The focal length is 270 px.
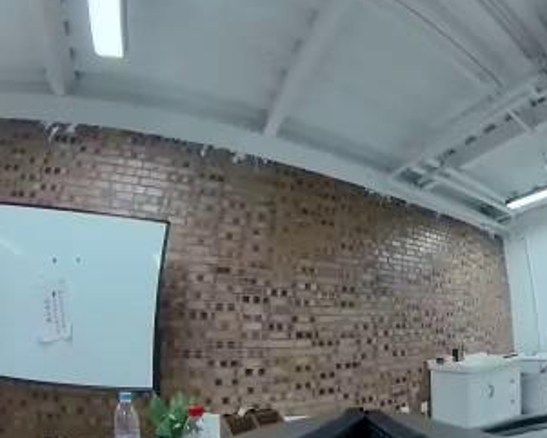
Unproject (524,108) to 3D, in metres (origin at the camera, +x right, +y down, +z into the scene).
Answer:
(2.048, -1.121, 1.734)

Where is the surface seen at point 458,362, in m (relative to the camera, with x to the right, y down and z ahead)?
(1.683, 1.324, 1.914)

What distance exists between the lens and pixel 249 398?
1.609 metres

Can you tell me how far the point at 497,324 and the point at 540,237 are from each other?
140.3cm

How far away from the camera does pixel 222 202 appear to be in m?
2.096

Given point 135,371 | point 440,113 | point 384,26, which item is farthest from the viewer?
point 440,113

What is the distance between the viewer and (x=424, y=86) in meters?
1.901

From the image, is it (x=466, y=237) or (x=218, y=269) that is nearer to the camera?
(x=218, y=269)

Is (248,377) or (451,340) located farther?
(451,340)

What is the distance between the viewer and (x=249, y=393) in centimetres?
162.7

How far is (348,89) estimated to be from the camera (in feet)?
6.922

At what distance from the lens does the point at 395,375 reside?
1.910 m

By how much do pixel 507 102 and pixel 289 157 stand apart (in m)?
1.777

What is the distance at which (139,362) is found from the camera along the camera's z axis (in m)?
1.313

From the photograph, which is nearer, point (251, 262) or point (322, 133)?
point (251, 262)

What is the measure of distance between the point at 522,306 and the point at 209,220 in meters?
3.852

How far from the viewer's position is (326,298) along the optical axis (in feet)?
6.636

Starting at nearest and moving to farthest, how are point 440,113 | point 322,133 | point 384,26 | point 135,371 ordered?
1. point 135,371
2. point 384,26
3. point 440,113
4. point 322,133

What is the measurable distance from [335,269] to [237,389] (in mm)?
1157

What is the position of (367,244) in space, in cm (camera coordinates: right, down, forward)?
(82.2, 21.0, 232.3)

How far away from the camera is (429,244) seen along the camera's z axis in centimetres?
255.2

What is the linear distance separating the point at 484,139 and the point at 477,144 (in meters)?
0.090

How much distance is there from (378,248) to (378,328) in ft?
2.400
